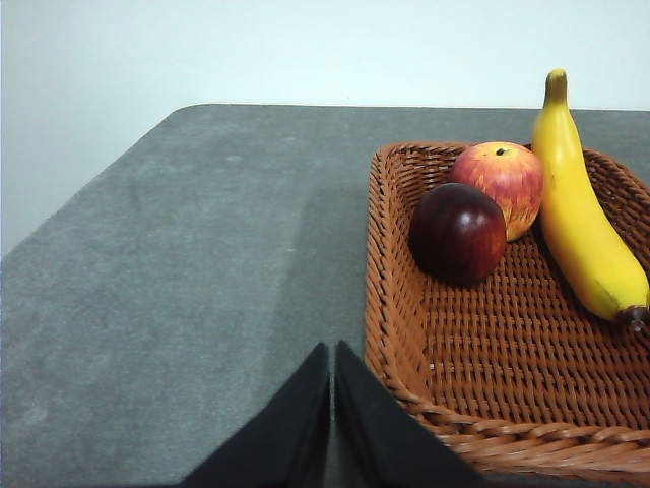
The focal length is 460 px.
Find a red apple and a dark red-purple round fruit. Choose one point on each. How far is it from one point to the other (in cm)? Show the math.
Red apple: at (504, 170), depth ≈ 32.6 cm
Dark red-purple round fruit: at (457, 234), depth ≈ 29.0 cm
Gap in the image plane ≈ 6.3 cm
Depth gap = 32.6 - 29.0 = 3.6 cm
Distance = sqrt(gap in the image plane^2 + depth gap^2) = sqrt(6.3^2 + 3.6^2) = 7.3 cm
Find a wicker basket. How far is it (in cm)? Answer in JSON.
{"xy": [522, 380], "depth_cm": 25.0}
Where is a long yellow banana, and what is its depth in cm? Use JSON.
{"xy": [607, 280], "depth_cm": 26.9}
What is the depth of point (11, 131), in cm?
74.3
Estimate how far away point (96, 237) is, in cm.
38.3
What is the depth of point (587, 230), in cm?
30.7
